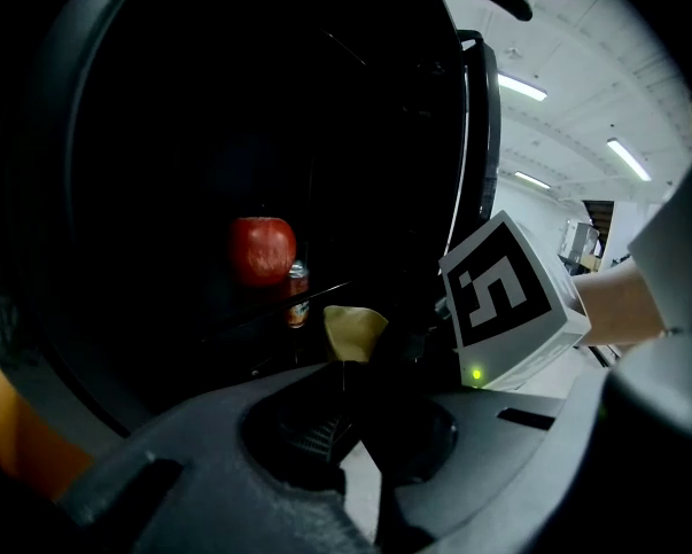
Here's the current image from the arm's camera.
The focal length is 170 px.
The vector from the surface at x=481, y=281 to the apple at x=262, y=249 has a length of 0.17 meters.
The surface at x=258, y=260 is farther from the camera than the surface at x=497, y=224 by 0.06 meters.
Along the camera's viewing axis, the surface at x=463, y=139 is 0.19 meters out.
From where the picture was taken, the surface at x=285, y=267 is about 0.17 meters away.
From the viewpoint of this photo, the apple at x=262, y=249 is 0.14 meters away.
